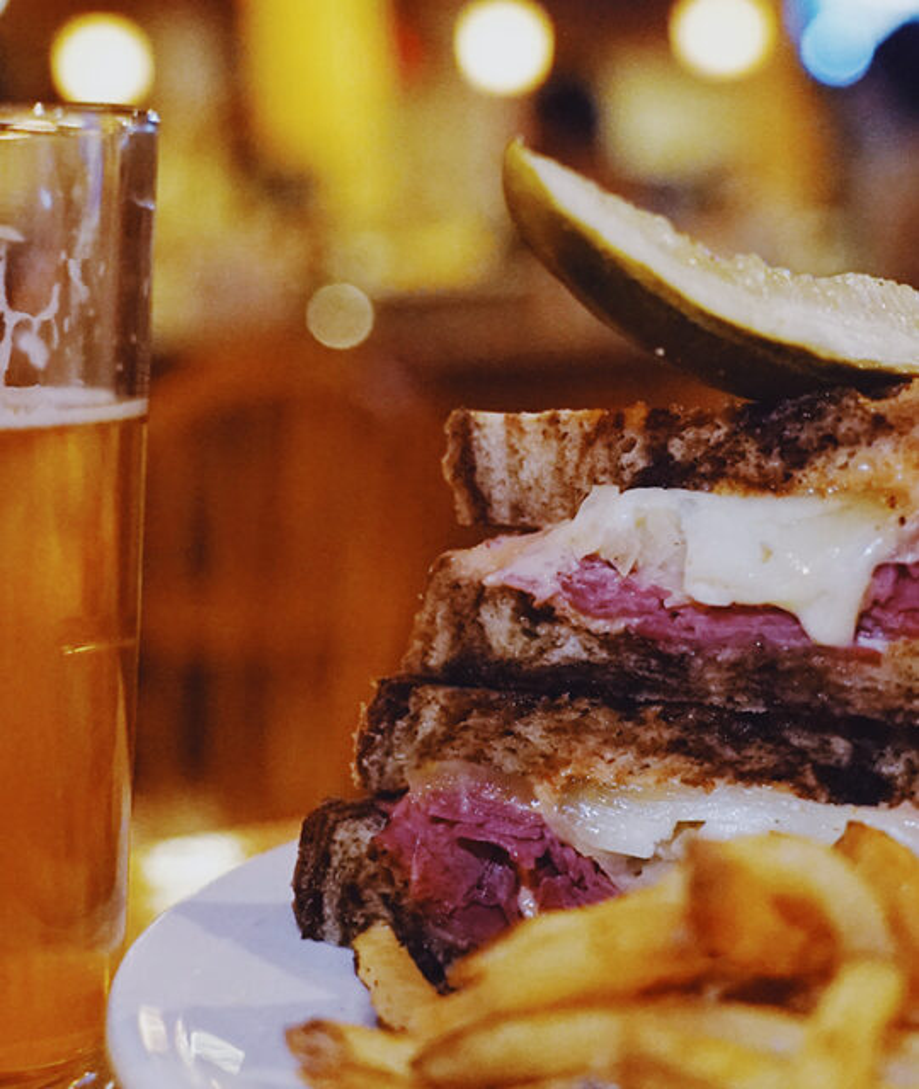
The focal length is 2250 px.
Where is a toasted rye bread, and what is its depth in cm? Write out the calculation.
Pixel: (683, 453)
Edges: (445, 467), (918, 439)
Size in pixels = √((918 − 445)² + (467 − 439)²) = 474 px
Real size ≈ 6.9 cm
Distance = focal length × real size / size in pixels = 2250 × 6.9 / 474 = 32.8 cm
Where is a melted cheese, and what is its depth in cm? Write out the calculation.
Pixel: (739, 550)
Edges: (542, 536), (892, 557)
Size in pixels = √((892 − 542)² + (557 − 536)²) = 351 px
Real size ≈ 5.0 cm
Distance = focal length × real size / size in pixels = 2250 × 5.0 / 351 = 32.1 cm
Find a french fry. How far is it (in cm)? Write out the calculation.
Pixel: (576, 958)
Edges: (419, 1016), (684, 924)
Size in pixels = √((684 − 419)² + (1016 − 924)²) = 281 px
Real size ≈ 3.3 cm
Distance = focal length × real size / size in pixels = 2250 × 3.3 / 281 = 26.4 cm
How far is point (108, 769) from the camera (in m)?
0.305
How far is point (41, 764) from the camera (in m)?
0.298
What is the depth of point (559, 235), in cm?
31.5
